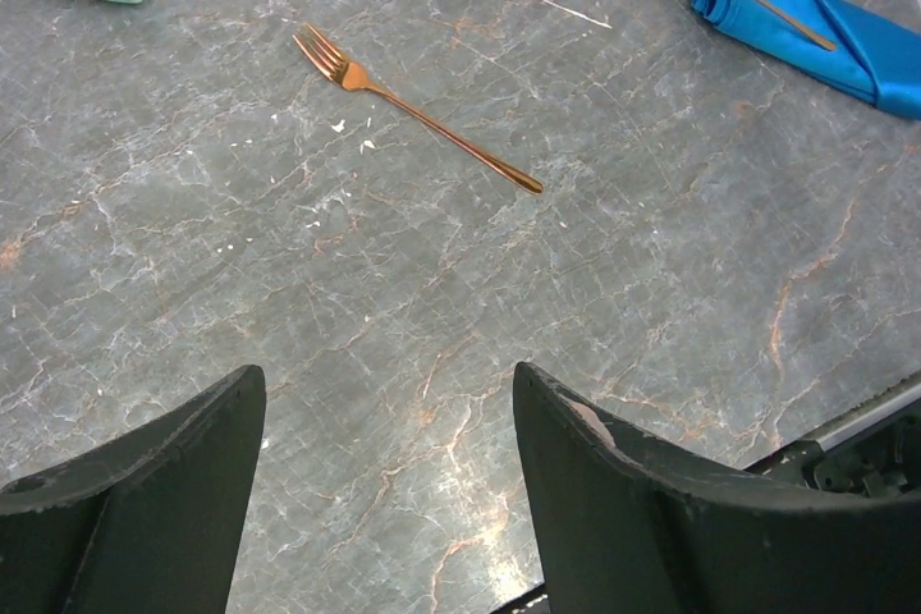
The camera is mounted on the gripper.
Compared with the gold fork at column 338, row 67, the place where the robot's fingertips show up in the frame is lower.
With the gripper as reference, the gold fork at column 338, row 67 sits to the left.
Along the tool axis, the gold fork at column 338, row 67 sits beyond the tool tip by 12.5 in.
